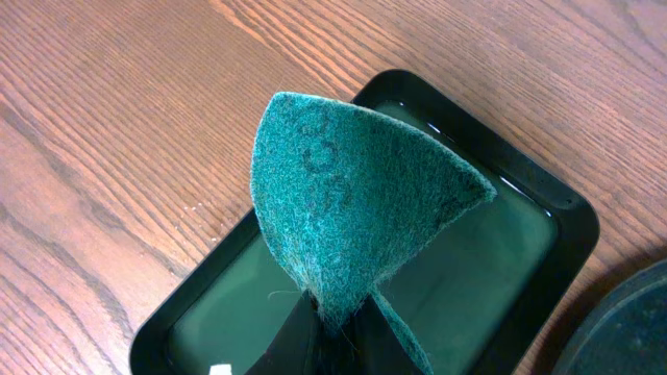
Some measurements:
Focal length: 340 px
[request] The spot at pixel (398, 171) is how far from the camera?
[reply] Approximately 3.5in.
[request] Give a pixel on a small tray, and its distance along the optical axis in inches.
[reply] (578, 225), 9.2in
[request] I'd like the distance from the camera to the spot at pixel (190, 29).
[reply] Approximately 11.9in.
